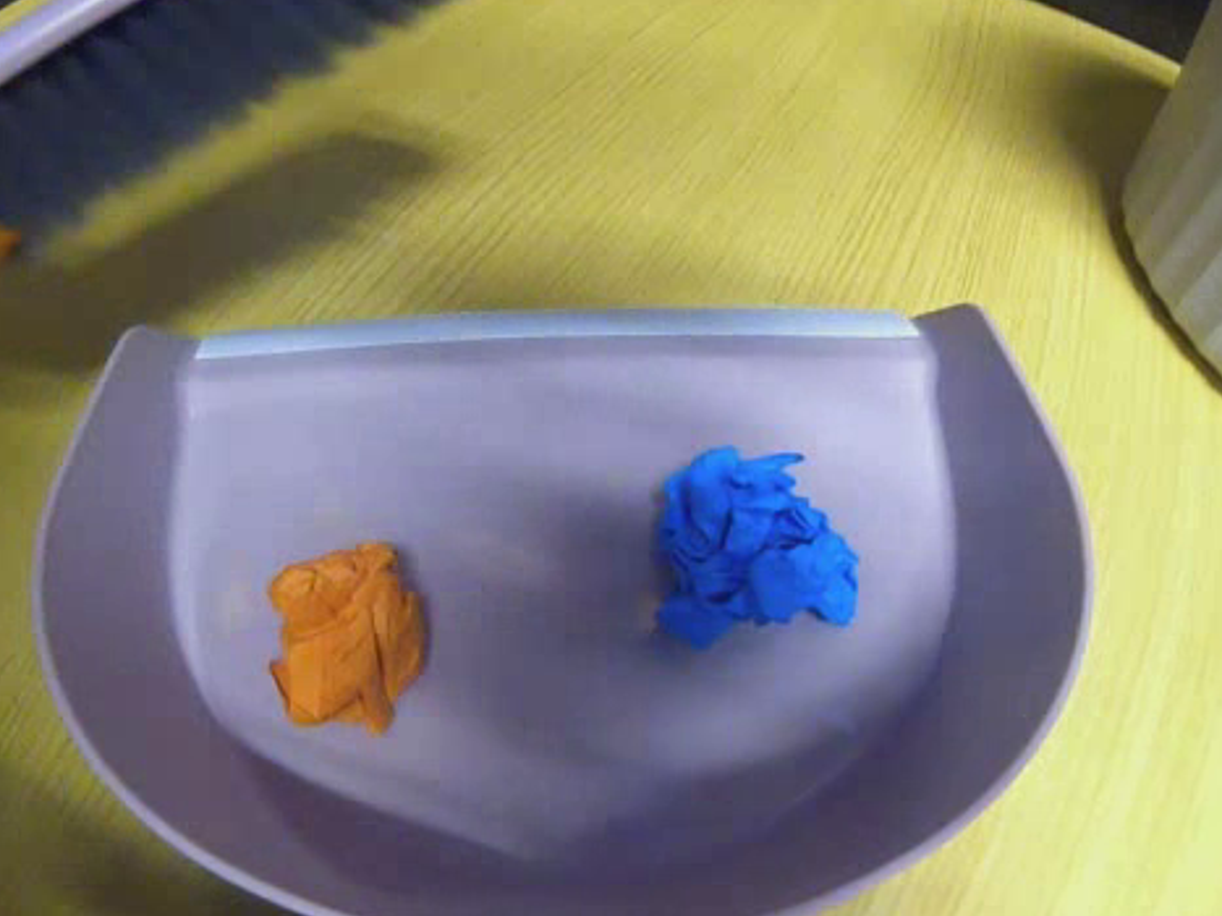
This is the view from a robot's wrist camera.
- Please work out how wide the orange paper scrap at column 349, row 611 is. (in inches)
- 1.1 inches
